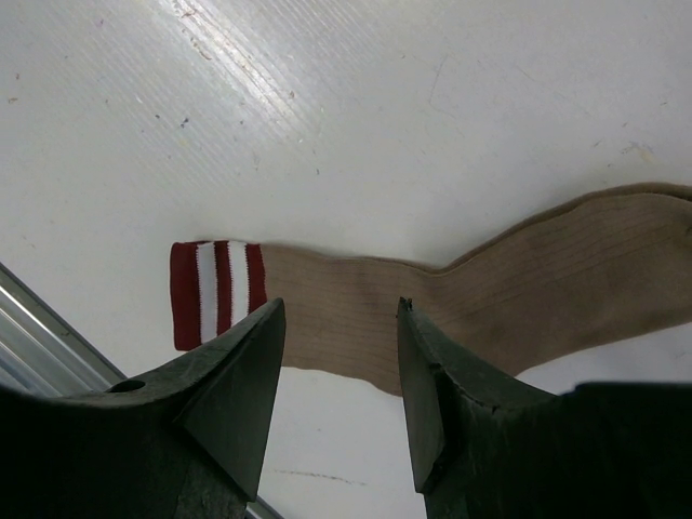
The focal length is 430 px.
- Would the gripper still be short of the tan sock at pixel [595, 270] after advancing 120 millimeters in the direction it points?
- no
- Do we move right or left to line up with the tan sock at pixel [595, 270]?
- Right!
